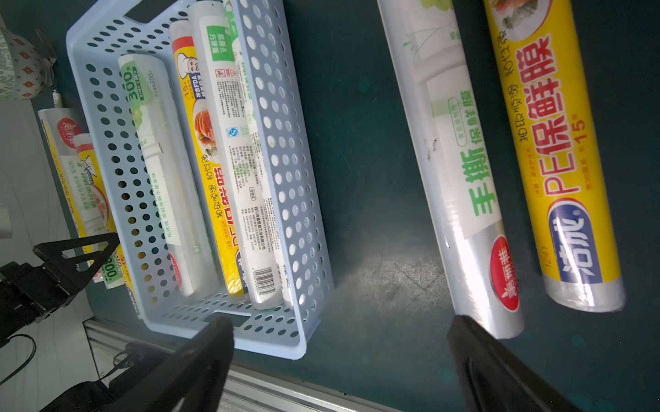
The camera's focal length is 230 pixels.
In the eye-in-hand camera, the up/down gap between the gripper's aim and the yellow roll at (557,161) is 0.043 m up.
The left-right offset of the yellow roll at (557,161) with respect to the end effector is 0.135 m to the right.
